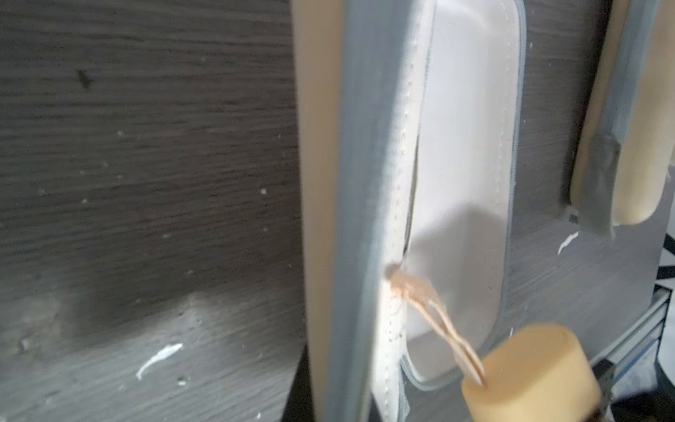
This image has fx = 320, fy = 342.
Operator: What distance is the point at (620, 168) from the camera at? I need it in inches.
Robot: That's 8.8 in.
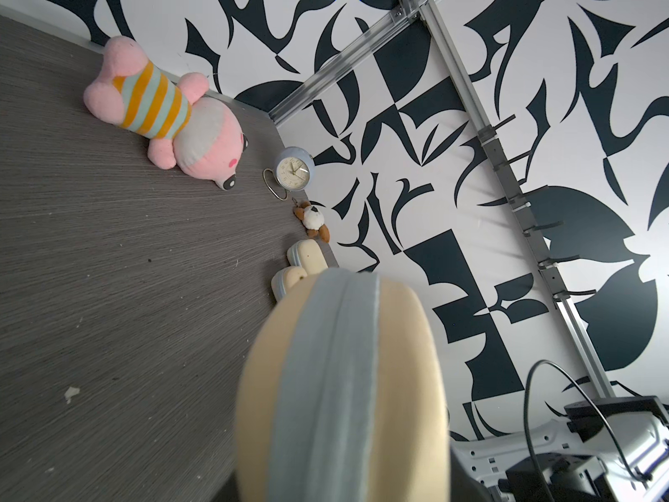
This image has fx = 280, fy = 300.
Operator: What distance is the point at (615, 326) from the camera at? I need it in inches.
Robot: That's 23.5 in.
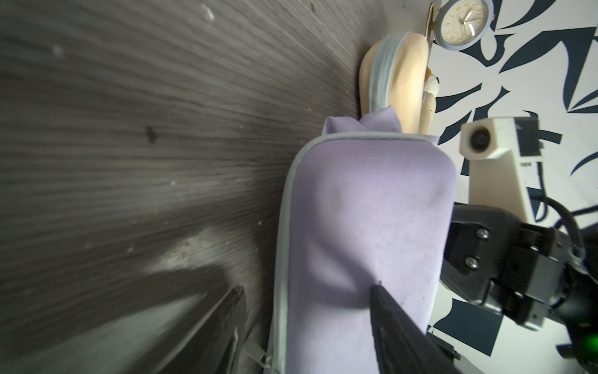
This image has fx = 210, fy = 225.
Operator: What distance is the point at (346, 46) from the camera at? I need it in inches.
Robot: That's 5.8 in.
